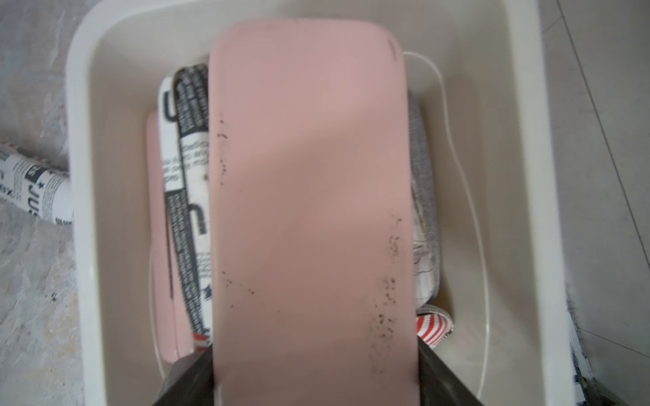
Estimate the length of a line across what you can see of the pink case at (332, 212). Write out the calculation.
Actual size ≈ 7.4 cm
Edge pixels: (210, 215), (411, 211)
Size in pixels = √((411 − 210)² + (215 − 211)²) = 201 px
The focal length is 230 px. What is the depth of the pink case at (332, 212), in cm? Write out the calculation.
Depth = focal length × actual size / size in pixels = 230 × 7.4 / 201 = 8.5 cm
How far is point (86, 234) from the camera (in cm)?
11.6
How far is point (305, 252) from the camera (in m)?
0.083
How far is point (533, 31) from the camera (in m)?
0.101
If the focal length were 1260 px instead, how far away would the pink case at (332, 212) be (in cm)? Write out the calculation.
Depth = focal length × actual size / size in pixels = 1260 × 7.4 / 201 = 46.4 cm
